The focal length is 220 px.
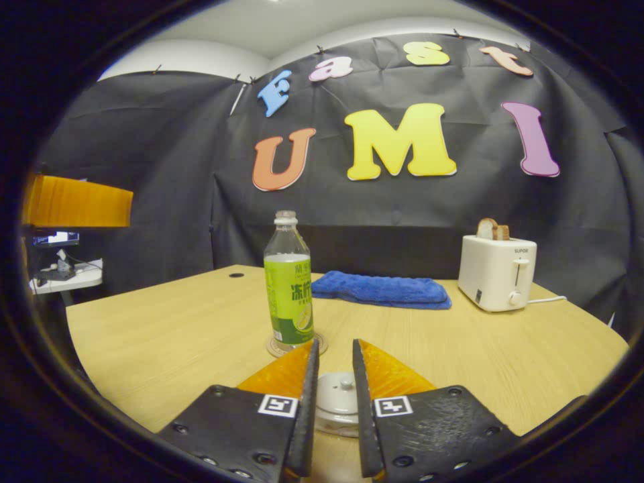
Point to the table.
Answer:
[512,362]

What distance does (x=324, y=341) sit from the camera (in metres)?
0.312

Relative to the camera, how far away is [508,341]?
0.210 metres

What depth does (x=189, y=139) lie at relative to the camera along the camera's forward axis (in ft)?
3.192

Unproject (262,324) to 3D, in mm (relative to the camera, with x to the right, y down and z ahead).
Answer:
(-117, 179, 378)

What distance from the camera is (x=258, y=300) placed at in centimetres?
51.9

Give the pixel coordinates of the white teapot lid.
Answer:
[337, 399]

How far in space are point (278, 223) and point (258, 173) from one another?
2.626 ft

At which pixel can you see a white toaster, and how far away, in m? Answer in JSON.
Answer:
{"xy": [497, 272], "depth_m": 0.316}

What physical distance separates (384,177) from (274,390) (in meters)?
0.705

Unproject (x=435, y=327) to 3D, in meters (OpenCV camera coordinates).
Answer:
(0.205, 0.178, 0.327)

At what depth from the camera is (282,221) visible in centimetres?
28.1

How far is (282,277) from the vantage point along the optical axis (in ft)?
0.871

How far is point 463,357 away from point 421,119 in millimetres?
771

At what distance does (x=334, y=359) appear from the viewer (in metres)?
0.259

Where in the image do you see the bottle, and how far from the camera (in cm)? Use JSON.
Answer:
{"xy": [288, 295], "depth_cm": 26.7}

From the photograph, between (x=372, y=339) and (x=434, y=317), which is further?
(x=434, y=317)

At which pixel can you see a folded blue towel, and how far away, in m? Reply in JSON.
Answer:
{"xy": [381, 290], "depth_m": 0.509}

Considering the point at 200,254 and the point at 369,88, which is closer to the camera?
the point at 369,88

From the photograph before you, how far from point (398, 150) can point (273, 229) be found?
60.0cm

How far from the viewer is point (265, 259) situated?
0.904 feet

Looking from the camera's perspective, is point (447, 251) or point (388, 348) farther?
point (447, 251)
